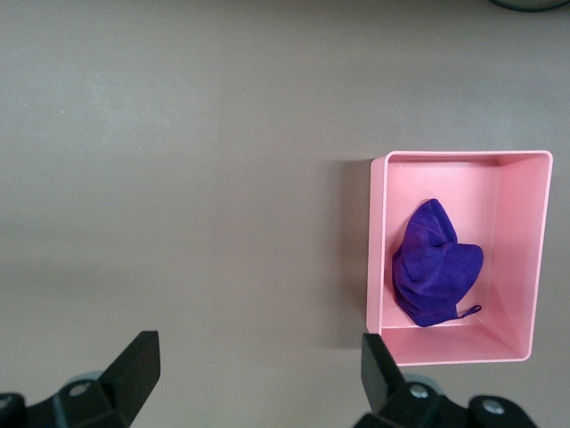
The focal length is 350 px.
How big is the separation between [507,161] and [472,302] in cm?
25.5

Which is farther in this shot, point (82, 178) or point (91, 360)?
point (91, 360)

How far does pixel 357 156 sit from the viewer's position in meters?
0.569

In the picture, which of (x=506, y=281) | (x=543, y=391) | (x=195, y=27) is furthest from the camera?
(x=543, y=391)

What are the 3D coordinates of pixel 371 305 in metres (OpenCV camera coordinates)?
(0.140, 0.149, 0.571)

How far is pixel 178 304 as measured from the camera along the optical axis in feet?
1.948

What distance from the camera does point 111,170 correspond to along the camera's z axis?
0.552 m

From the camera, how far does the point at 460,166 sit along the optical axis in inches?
22.75

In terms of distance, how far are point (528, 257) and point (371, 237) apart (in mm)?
239

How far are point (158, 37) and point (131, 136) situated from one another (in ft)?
0.521

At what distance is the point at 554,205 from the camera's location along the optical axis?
59.8cm

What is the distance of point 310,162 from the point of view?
0.566m

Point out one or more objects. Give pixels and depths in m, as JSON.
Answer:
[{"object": "purple cloth", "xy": [432, 268], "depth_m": 0.543}, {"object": "pink bin", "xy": [376, 250], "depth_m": 0.535}]

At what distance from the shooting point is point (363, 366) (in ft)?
0.475

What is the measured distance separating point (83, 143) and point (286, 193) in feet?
1.093

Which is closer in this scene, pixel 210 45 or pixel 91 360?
pixel 210 45

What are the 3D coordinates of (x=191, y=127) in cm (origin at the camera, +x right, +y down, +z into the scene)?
(-15.2, -13.9, 54.8)

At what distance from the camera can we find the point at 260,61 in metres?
0.537
